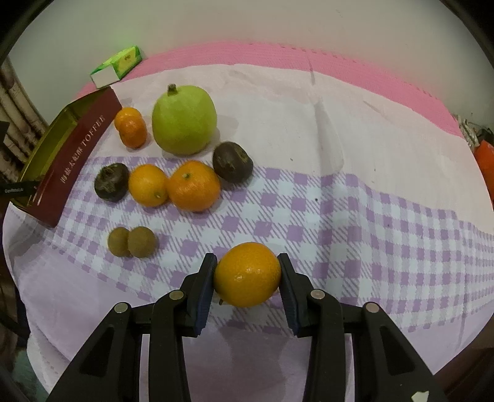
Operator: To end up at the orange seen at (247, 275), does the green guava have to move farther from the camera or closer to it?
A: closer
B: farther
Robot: A
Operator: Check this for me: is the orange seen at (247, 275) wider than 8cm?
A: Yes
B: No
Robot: B
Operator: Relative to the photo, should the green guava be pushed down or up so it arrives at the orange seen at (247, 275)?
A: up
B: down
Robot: B
